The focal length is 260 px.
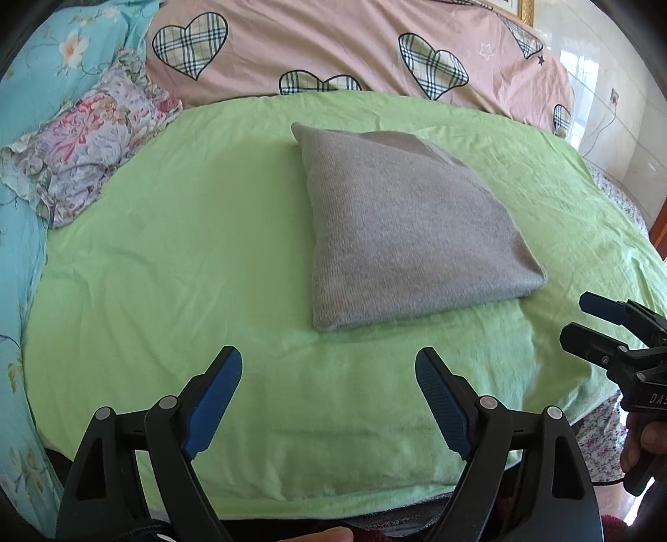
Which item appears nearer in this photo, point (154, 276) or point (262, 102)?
point (154, 276)

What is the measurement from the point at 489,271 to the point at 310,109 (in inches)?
18.41

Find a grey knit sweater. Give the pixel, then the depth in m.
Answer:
(400, 225), 0.203 m

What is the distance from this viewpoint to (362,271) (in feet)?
0.614

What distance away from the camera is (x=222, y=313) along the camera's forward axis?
18.6 cm

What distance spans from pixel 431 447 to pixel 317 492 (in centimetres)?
8.0

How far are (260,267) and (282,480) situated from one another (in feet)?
0.549

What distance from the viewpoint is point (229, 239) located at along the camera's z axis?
0.791 ft

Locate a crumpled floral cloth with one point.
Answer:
[88, 150]

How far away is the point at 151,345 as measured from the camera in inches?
6.57

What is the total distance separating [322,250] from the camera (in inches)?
7.66

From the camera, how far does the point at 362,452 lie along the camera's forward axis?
5.39 inches

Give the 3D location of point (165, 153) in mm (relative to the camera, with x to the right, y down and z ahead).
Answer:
(-303, -236, 369)

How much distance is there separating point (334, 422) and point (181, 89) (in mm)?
727

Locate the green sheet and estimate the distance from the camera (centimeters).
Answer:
[188,259], 22.5 centimeters

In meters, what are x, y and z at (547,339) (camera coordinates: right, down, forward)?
(0.219, 0.059, 0.184)

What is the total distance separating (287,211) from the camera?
267 mm

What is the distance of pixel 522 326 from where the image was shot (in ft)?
0.642

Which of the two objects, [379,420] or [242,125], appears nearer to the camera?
[379,420]

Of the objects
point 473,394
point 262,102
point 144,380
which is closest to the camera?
point 473,394
